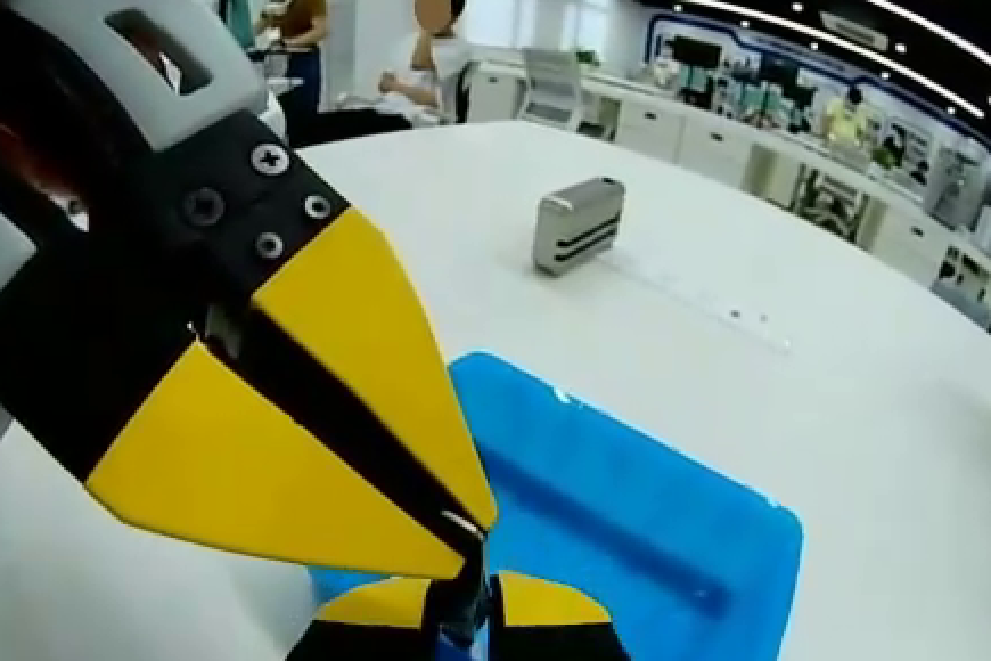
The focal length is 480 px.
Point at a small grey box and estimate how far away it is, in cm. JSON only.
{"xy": [577, 224], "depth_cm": 38.7}
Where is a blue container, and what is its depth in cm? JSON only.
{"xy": [689, 557], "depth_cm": 17.9}
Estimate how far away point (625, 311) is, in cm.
36.7
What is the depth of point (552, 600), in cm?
8.4
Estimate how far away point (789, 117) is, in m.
3.605
